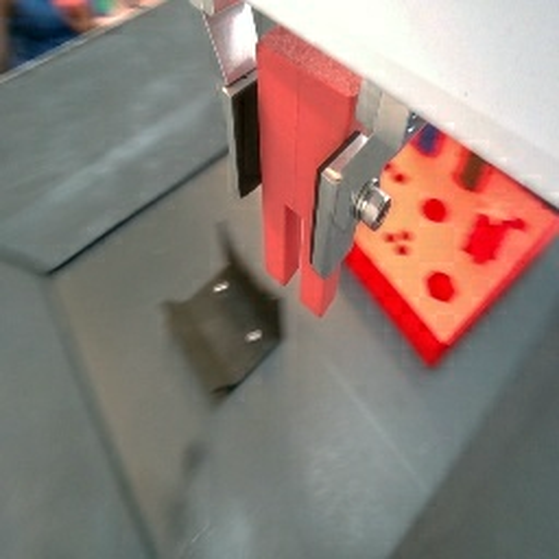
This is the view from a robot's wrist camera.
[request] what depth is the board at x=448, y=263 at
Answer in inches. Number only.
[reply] 16.5
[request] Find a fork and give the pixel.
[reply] not in this picture
